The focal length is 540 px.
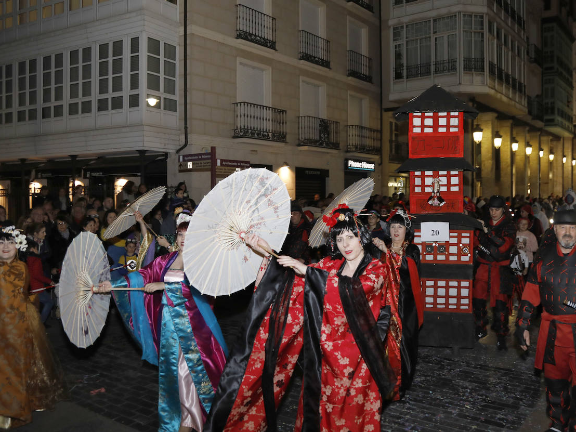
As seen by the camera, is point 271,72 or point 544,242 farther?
point 271,72

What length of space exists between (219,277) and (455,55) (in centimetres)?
2077

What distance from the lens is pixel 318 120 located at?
2051 centimetres

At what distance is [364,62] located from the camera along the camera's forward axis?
76.2ft

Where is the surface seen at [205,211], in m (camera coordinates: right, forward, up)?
(-0.57, 3.75, 0.03)

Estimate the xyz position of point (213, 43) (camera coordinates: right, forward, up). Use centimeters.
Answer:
(-229, 1675, 530)

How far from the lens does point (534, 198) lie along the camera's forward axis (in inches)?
1024

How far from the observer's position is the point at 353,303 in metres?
4.01

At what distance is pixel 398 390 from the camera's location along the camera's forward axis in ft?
18.2

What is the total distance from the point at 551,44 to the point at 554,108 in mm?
3819

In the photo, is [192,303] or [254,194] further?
[192,303]

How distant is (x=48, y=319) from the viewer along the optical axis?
9452mm

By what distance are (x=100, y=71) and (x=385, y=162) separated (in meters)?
13.0

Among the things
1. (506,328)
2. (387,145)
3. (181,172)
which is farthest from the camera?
(387,145)

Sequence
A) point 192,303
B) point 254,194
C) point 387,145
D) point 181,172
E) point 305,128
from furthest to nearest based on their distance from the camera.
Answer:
1. point 387,145
2. point 305,128
3. point 181,172
4. point 192,303
5. point 254,194

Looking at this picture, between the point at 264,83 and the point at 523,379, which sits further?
the point at 264,83

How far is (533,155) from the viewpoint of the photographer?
32518mm

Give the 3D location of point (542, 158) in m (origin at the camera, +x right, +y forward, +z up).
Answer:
(16.94, 35.49, 3.80)

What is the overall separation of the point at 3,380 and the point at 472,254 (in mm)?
5843

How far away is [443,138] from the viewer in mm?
7348

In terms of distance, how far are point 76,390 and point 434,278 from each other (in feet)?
15.5

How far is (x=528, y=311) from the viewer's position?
192 inches

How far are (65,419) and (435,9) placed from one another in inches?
849
